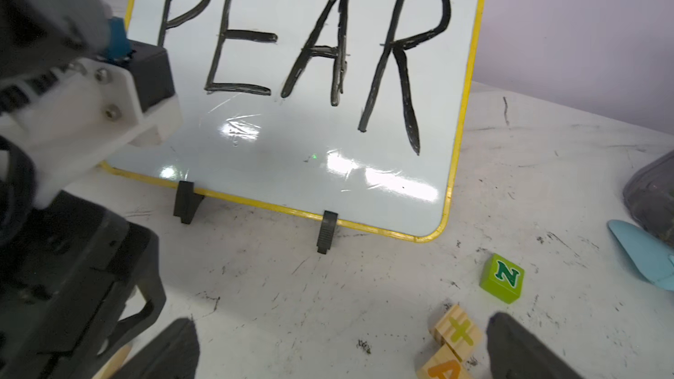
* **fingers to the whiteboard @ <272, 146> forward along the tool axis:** 20.7 cm.
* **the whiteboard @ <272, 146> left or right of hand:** Left.
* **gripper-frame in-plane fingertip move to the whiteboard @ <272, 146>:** Left 6.6 cm and down 3.5 cm.
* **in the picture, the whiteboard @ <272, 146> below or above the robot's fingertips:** Above.
